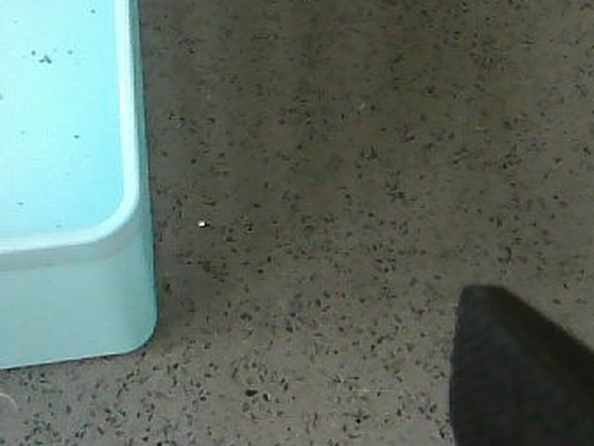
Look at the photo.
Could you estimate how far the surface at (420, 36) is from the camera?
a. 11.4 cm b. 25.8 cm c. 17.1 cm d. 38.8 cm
d
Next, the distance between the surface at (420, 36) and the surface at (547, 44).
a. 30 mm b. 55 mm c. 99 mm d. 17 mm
b
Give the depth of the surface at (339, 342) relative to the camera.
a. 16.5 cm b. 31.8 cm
b
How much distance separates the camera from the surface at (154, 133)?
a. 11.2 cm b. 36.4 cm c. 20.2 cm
b
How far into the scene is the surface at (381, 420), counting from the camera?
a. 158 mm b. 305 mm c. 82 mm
b
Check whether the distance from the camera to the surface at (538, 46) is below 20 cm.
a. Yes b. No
b
